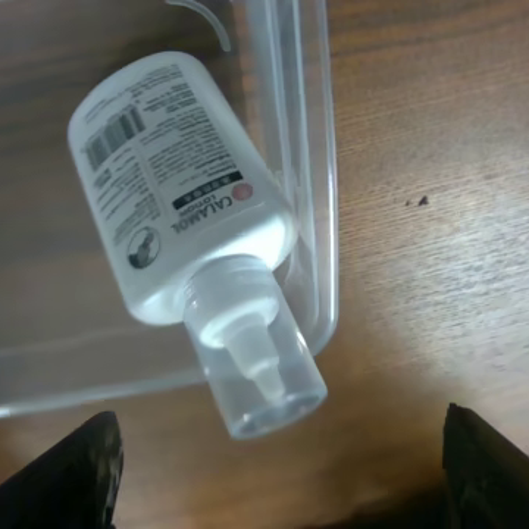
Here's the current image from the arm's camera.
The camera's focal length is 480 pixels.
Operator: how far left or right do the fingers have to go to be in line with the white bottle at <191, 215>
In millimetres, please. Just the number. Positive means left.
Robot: +22
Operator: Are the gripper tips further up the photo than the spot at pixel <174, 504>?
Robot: yes
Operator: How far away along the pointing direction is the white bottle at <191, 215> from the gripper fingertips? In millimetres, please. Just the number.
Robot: 65
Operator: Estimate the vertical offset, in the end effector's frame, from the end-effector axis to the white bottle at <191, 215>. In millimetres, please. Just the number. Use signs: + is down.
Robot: -24
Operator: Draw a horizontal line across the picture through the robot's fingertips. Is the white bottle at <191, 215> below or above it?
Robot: above
